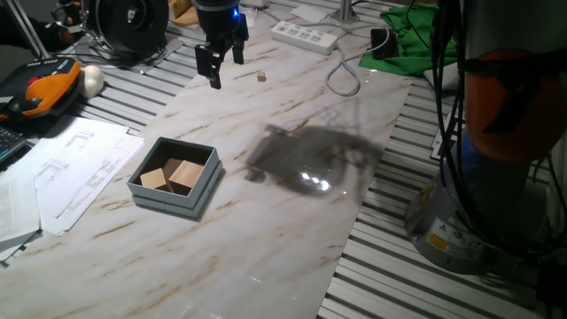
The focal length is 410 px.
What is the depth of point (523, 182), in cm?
65.7
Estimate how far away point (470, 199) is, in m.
0.67
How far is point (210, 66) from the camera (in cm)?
74.8
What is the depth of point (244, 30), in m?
0.82
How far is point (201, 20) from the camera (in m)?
0.73
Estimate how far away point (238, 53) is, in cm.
84.8
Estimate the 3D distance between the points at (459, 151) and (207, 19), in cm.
48.9
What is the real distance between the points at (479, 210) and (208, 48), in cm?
53.9
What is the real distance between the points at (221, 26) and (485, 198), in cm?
53.2
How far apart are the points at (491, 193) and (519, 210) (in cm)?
6.9
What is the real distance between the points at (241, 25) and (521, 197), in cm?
59.0
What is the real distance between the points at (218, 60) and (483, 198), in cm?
52.1
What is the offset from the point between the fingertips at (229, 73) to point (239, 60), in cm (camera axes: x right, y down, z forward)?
2.0, -3.2, 2.0
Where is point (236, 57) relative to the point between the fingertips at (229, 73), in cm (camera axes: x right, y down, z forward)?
1.5, -3.9, 1.6
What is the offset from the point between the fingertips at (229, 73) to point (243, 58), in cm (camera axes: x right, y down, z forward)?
2.8, -3.4, 1.3
